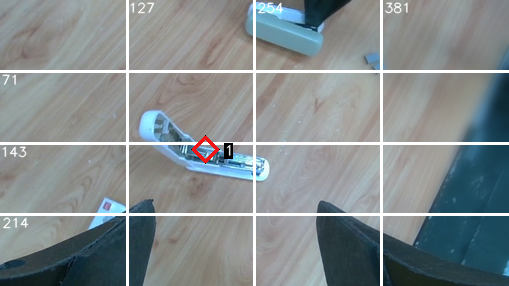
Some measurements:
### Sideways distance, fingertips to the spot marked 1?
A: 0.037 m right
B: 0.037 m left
B

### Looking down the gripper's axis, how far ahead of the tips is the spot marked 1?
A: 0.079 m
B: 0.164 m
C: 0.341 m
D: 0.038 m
B

